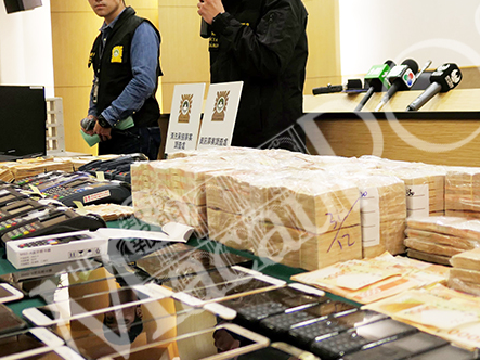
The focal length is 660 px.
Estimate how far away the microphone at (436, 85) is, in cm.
261.7
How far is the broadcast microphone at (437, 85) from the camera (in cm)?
261.7
